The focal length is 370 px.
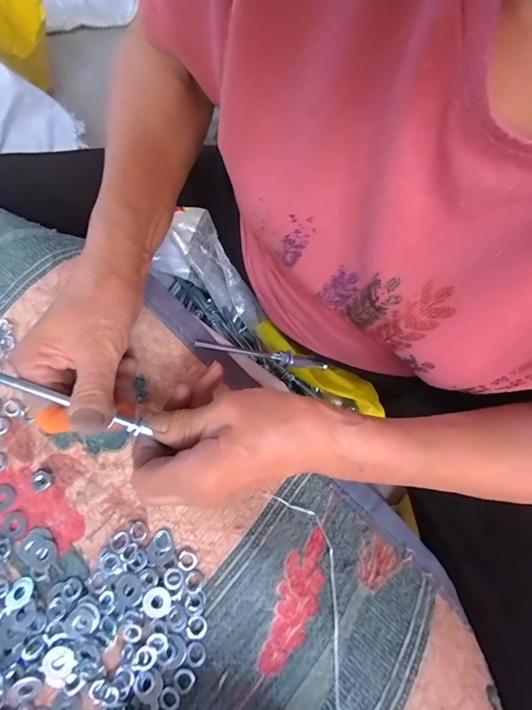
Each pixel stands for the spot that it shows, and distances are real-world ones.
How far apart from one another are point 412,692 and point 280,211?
0.33 metres

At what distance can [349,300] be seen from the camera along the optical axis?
0.930 feet

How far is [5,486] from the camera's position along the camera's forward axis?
279 millimetres

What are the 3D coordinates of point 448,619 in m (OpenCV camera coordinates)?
(0.134, 0.194, 0.269)

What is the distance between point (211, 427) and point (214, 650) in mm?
156

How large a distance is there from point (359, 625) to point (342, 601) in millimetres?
17

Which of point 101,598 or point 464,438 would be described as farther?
point 101,598

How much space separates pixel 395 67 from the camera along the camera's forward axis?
159 mm

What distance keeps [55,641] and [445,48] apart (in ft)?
1.26

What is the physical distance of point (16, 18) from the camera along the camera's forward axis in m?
0.80

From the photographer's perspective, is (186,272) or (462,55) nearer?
(462,55)

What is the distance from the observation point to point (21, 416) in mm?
290

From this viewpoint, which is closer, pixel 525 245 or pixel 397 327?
pixel 525 245

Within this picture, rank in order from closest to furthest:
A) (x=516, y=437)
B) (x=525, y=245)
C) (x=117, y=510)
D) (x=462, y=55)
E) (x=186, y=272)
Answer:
(x=462, y=55) < (x=525, y=245) < (x=516, y=437) < (x=117, y=510) < (x=186, y=272)

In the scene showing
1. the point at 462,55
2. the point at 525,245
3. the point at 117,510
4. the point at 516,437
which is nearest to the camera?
the point at 462,55

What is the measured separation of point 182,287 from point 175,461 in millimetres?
325

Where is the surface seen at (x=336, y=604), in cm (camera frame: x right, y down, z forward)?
(4.8, 17.2, 25.3)

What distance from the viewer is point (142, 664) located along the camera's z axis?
0.24 metres

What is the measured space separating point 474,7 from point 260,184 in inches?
5.63

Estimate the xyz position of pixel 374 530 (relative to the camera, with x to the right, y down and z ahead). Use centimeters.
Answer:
(8.6, 13.9, 29.1)

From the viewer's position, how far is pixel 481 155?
0.16 m

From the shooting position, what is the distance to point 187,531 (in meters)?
0.26

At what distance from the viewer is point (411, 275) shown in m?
0.22
